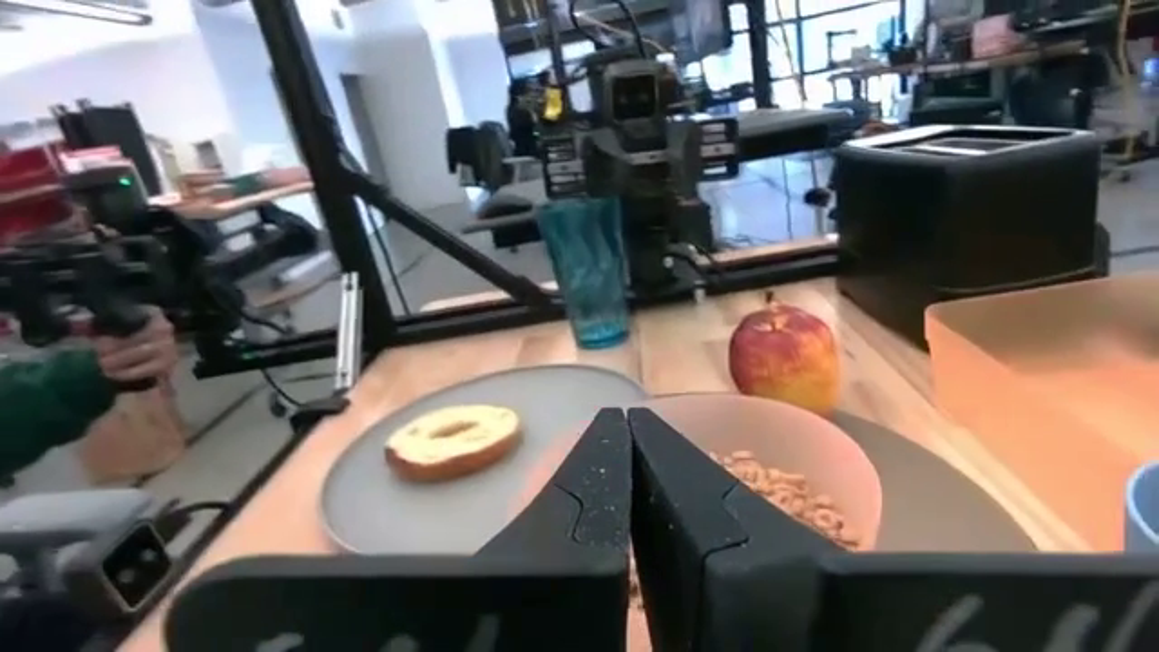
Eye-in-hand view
Q: Suppose you trimmed away the left half of the picture. Would most of the apple at pixel 783,346 remain?
A: yes
Q: In a coordinate system for this image where y increases upward, would the apple at pixel 783,346 get a lower y value than the small blue cup at pixel 576,220?
A: yes
Q: From which side of the photo should a sideways-moving cover start so that the apple at pixel 783,346 stays visible longer than the small blue cup at pixel 576,220, left or right?
A: left
